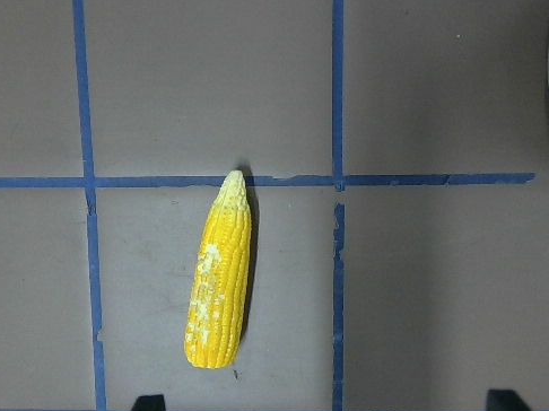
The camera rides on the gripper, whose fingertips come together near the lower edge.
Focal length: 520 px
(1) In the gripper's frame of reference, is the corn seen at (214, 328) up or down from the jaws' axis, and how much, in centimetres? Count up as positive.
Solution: -7.7
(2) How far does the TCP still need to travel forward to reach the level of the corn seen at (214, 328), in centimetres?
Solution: 30.5
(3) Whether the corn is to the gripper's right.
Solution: No.
